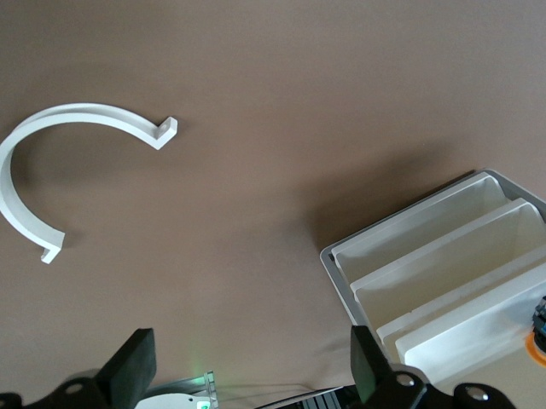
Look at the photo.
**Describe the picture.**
A white C-shaped piece lies on a plain brown surface, with a pale container split into compartments at the right and dark gripper parts along the bottom edge.

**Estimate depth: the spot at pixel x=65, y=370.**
Around 0.479m.

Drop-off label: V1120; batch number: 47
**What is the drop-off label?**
The drop-off label is V1120.

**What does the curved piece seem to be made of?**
It seems to be made of plastic.

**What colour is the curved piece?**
White.

